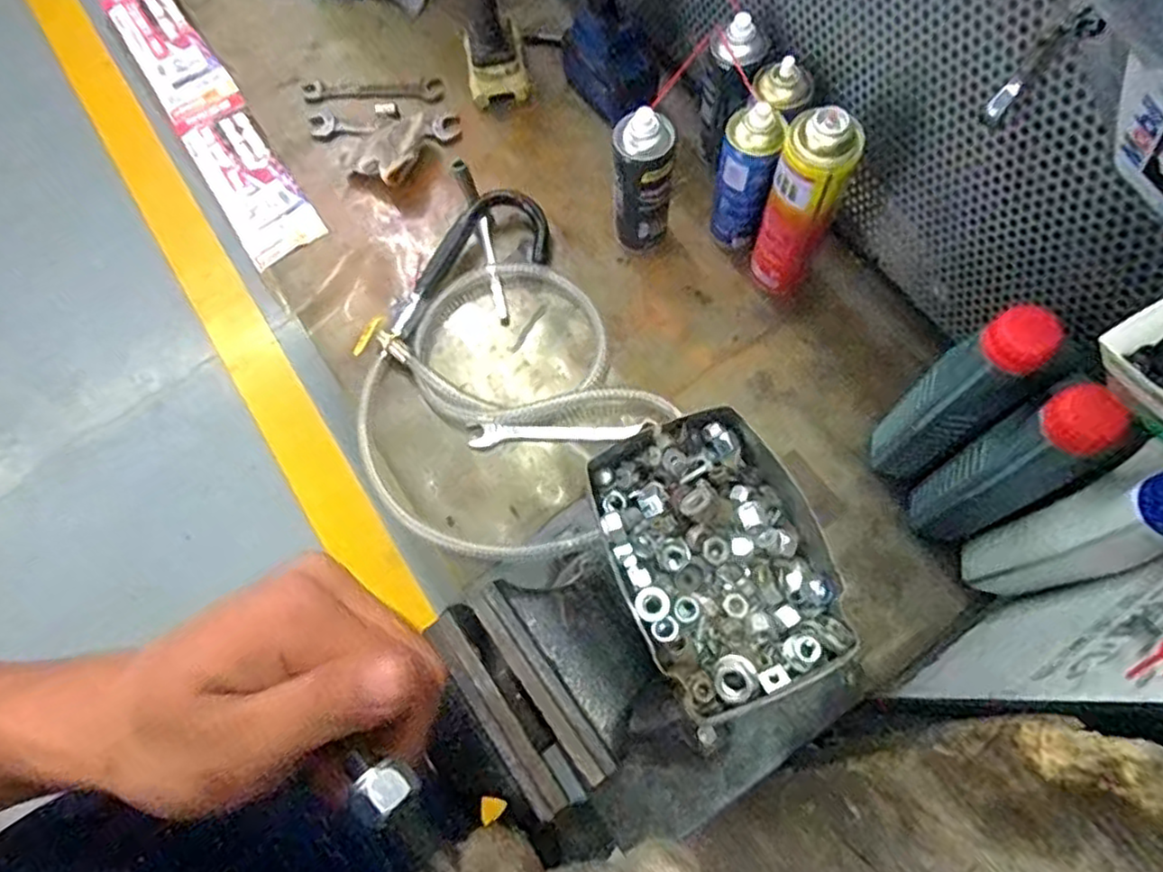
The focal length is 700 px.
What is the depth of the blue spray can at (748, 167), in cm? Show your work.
Edge pixels: (763, 101), (724, 249)
Actual size parallel to the image plane ~ 16.8 cm
Size in pixels = sqrt((763 - 724)**2 + (249 - 101)**2) = 153 px
Distance = focal length * actual size / size in pixels = 700 * 16.8 / 153 = 76.9 cm
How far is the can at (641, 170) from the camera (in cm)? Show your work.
Edge pixels: (644, 105), (644, 251)
Actual size parallel to the image plane ~ 16.0 cm
Size in pixels = 251 - 105 = 146 px
Distance = focal length * actual size / size in pixels = 700 * 16.0 / 146 = 76.7 cm
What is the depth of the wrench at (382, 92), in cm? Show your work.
Edge pixels: (301, 91), (444, 90)
Actual size parallel to the image plane ~ 19.7 cm
Size in pixels = sqrt((444 - 301)**2 + (91 - 90)**2) = 143 px
Distance = focal length * actual size / size in pixels = 700 * 19.7 / 143 = 96.4 cm
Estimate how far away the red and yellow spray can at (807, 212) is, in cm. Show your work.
Edge pixels: (842, 107), (757, 283)
Actual size parallel to the image plane ~ 20.0 cm
Size in pixels = sqrt((842 - 757)**2 + (283 - 107)**2) = 195 px
Distance = focal length * actual size / size in pixels = 700 * 20.0 / 195 = 71.8 cm
